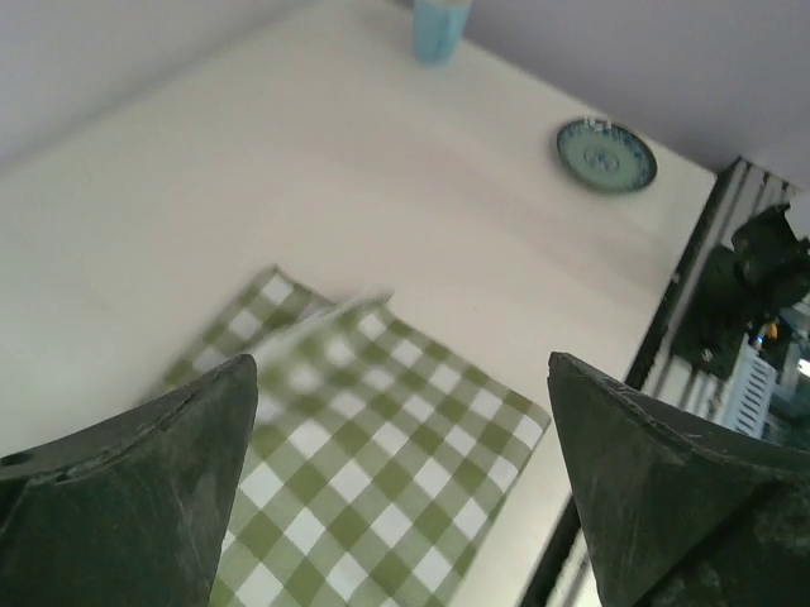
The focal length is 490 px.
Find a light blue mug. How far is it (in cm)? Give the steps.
Location: (439, 19)
Edge pixels: (414, 32), (462, 32)
Size in the image = 462 - 414 = 48 px
True size ≈ 7.3 cm
Distance = focal length · true size / size in the image = 490 · 7.3 / 48 = 74.5 cm
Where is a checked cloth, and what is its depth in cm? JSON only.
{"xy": [386, 455], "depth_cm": 45.6}
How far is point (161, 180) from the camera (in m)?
0.587
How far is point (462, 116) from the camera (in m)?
0.726
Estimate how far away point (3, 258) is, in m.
0.507
